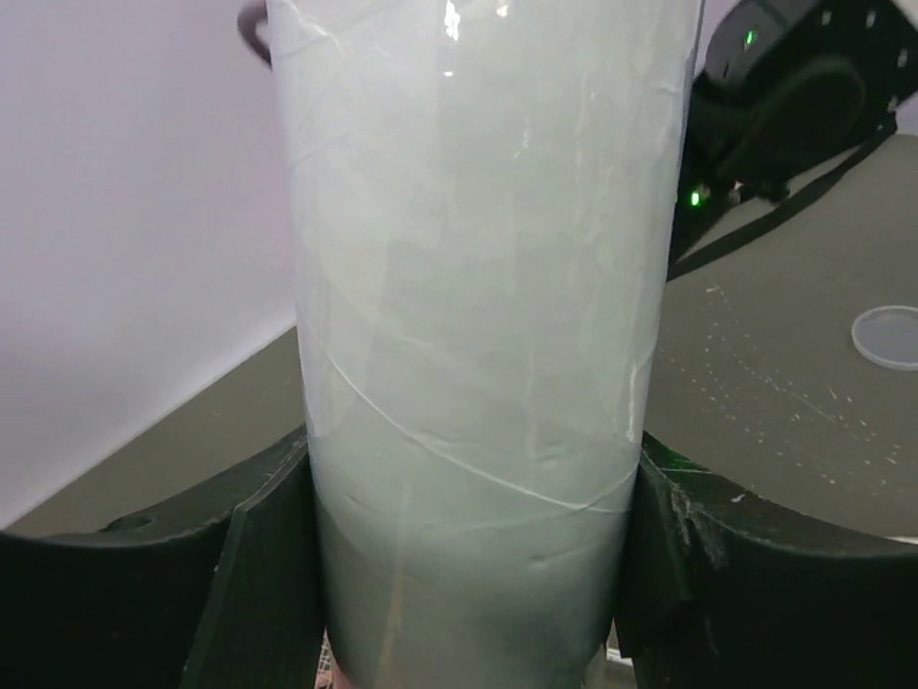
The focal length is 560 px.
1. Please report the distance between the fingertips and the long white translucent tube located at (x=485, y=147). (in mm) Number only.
95
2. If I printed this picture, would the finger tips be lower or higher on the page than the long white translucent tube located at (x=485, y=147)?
lower
